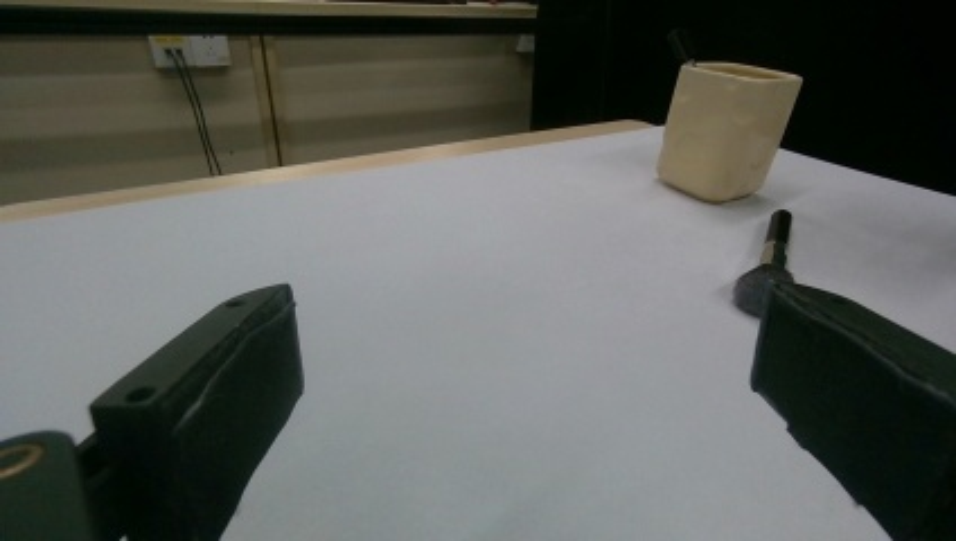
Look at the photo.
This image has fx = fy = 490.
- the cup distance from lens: 39.5 cm.
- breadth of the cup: 9.9 cm.
